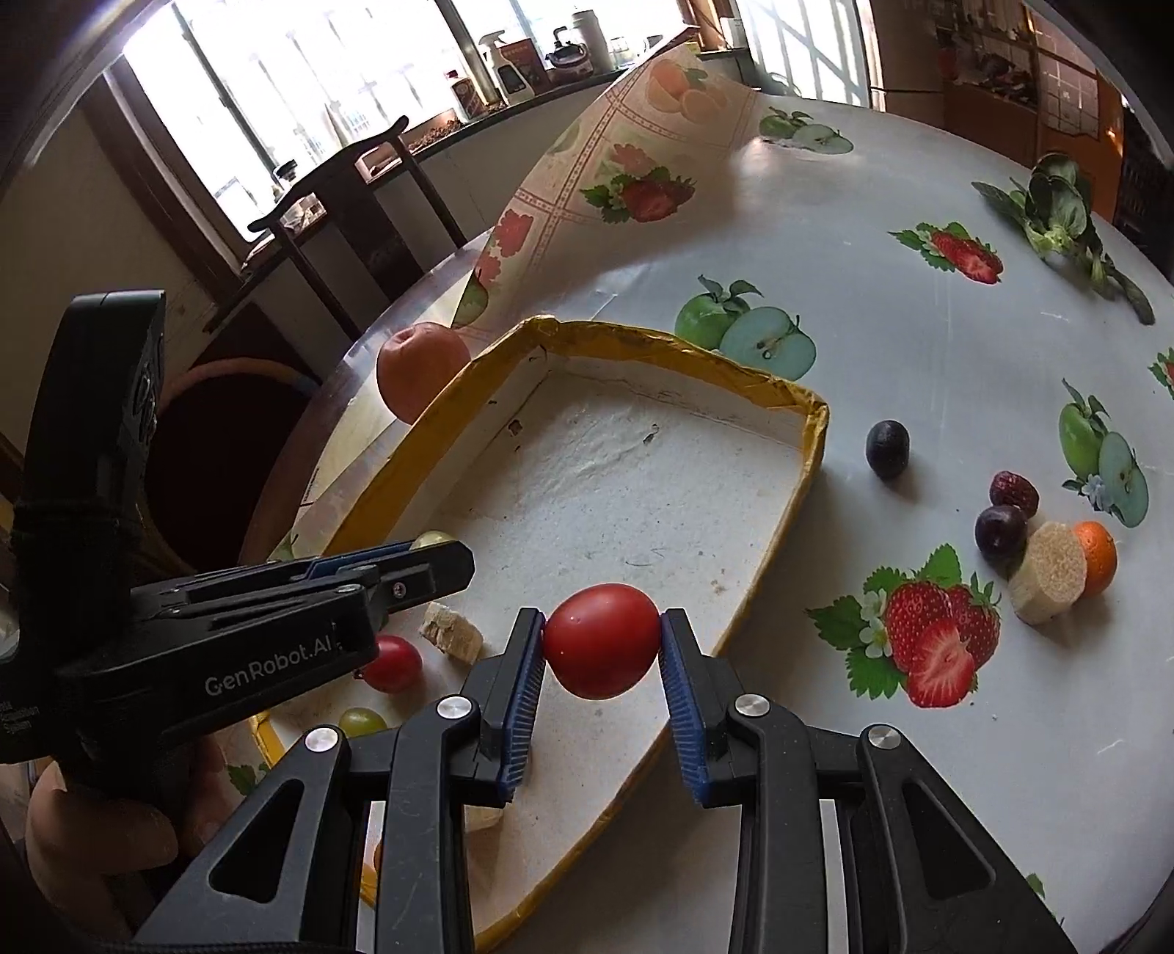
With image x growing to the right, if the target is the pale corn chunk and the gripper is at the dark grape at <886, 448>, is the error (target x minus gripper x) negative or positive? Negative
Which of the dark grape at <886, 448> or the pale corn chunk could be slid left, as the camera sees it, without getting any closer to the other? The pale corn chunk
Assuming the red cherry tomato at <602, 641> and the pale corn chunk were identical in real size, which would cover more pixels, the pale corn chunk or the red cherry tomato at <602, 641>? The red cherry tomato
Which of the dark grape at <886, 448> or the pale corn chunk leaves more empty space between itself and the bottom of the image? The dark grape
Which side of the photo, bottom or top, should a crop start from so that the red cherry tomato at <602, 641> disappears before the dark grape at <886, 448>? Bottom
